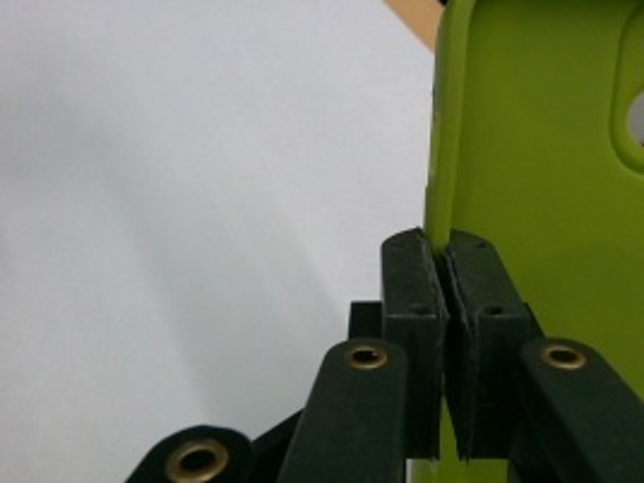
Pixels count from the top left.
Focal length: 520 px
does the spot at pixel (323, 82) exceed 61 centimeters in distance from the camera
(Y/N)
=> N
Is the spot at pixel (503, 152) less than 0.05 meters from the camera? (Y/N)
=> N
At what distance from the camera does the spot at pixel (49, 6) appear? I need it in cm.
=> 35.3 centimeters
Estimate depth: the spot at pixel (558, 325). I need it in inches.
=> 4.5 inches
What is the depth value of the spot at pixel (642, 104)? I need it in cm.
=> 123.2 centimeters
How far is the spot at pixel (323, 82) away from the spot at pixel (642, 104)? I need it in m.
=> 1.212 meters
